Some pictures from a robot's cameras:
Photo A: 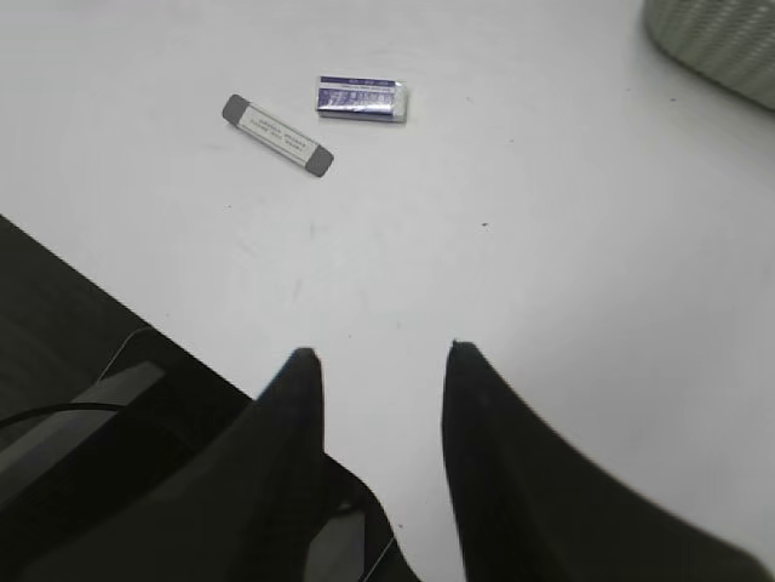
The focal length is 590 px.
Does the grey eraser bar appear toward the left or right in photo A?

left

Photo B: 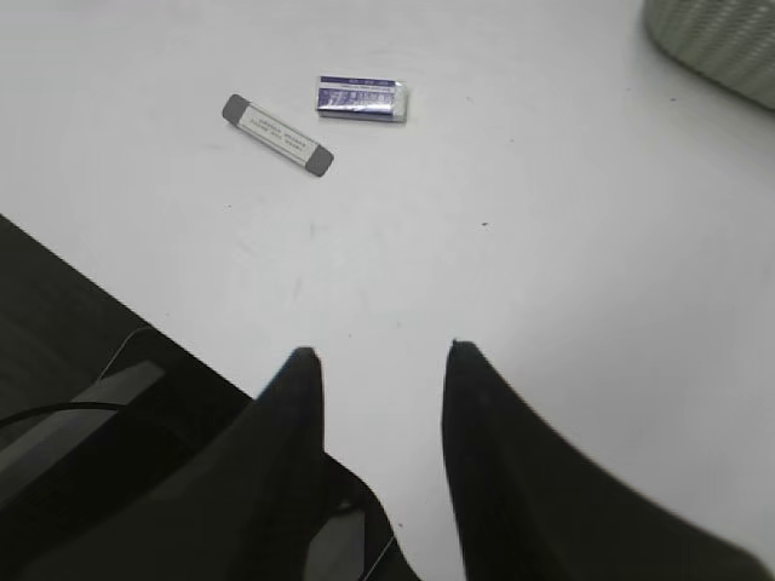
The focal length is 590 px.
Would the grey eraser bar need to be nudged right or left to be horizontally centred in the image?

right

